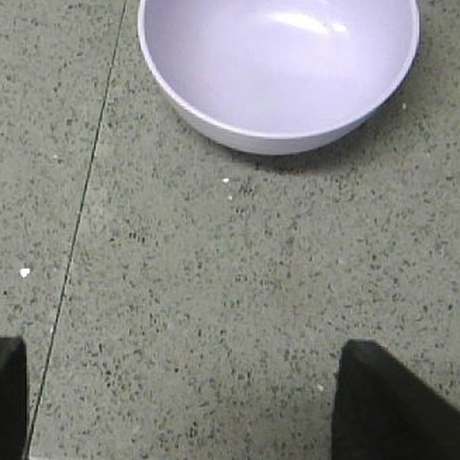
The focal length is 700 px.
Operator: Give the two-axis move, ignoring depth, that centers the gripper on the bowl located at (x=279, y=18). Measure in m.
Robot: 0.053 meters right / 0.034 meters up
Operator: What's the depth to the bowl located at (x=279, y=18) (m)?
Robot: approximately 0.382 meters
